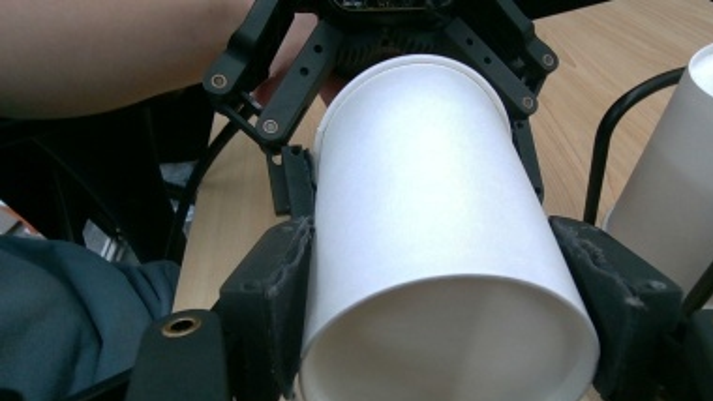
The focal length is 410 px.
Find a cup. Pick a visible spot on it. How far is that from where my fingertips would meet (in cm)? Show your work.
Where the fingertips would meet: at (429, 248), depth: about 11.2 cm
Cup: at (451, 345), depth: about 7.5 cm
Forward = object depth - fingertip depth = 7.5 - 11.2 = -3.7 cm
Right of the fingertips: about 0.1 cm
Down from the fingertips: about 1.6 cm
Distance = sqrt(forward^2 + right^2 + down^2) = sqrt((-3.7)^2 + 0.1^2 + 1.6^2) = 4.0 cm
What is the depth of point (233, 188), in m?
0.387
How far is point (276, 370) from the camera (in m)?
0.068
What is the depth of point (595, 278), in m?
0.074
